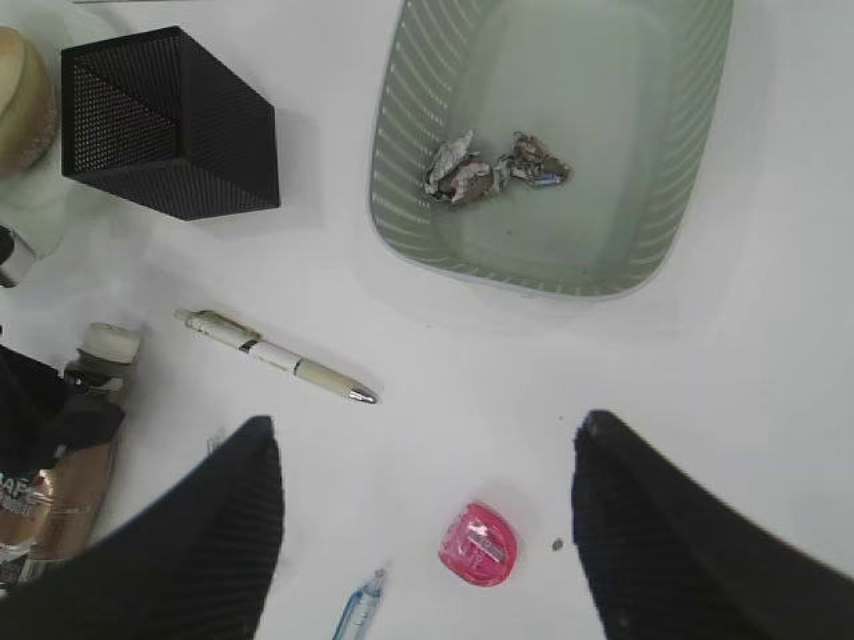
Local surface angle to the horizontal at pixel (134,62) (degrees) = 90
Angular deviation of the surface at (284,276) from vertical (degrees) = 90
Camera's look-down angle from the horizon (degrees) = 76
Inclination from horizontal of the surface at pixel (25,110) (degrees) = 89
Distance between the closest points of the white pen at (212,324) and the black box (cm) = 5.9
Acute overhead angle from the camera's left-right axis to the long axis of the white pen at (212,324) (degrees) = 23
